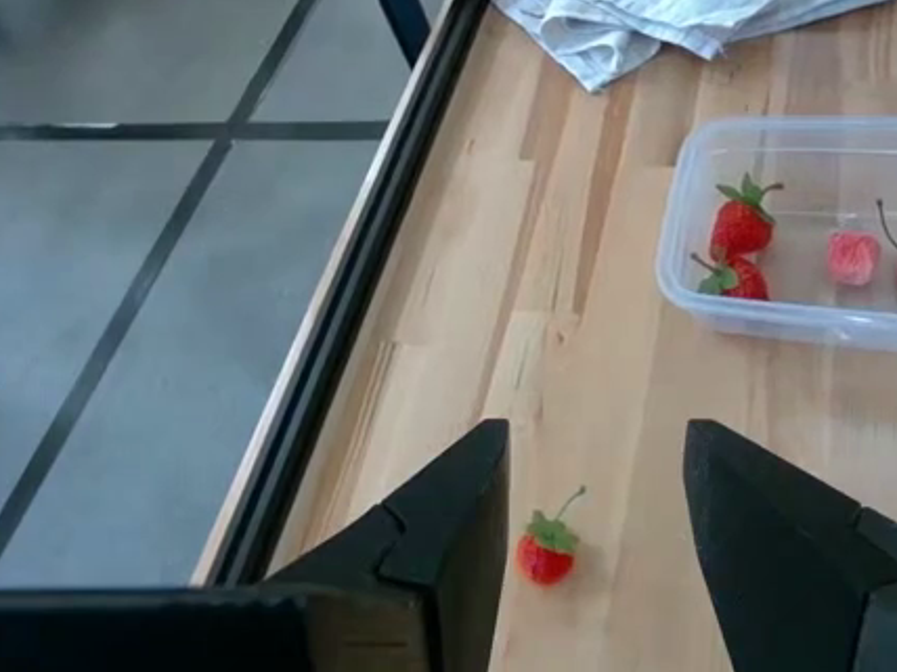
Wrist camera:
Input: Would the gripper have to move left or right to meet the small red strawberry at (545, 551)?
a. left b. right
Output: a
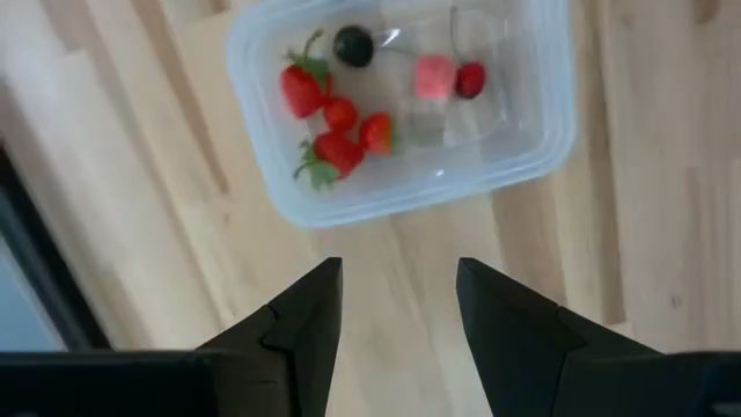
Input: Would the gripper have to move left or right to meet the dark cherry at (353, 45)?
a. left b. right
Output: a
